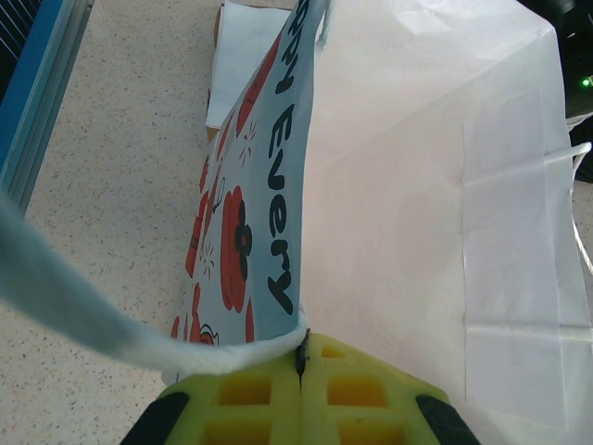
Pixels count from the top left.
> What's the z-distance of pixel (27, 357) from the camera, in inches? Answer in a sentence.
The camera sees pixel (27, 357) at a depth of 14.3 inches.
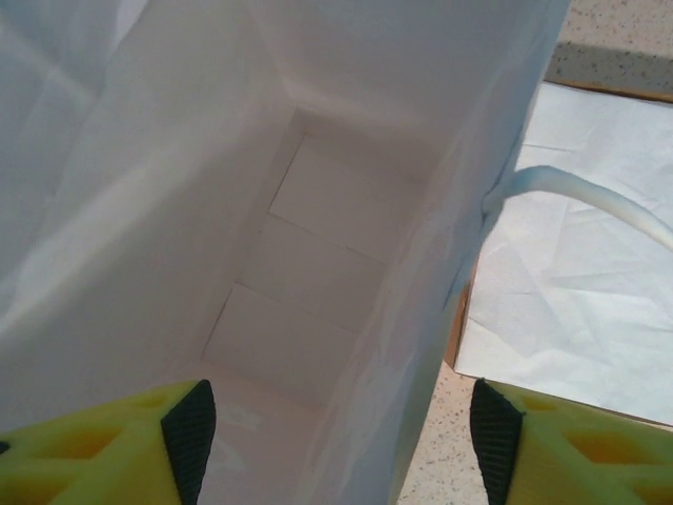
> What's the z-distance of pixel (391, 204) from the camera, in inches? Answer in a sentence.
The camera sees pixel (391, 204) at a depth of 11.4 inches.
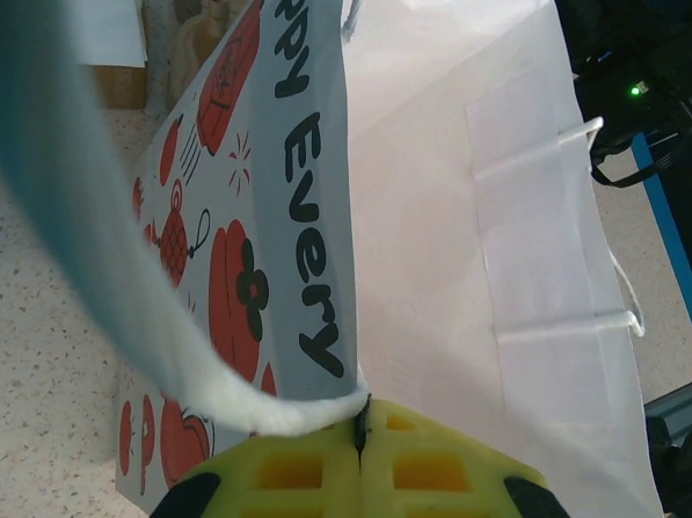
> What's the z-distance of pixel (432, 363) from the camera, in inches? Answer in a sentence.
The camera sees pixel (432, 363) at a depth of 9.3 inches.
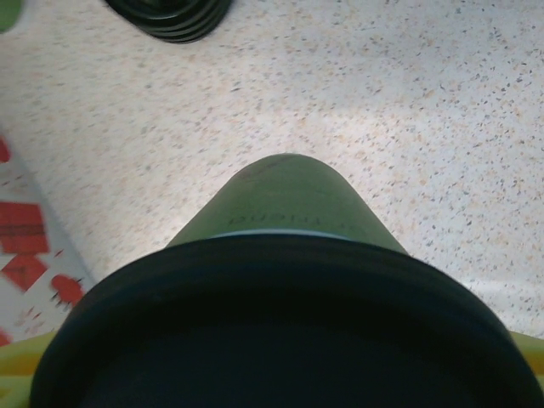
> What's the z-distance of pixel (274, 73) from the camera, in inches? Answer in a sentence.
The camera sees pixel (274, 73) at a depth of 10.4 inches.
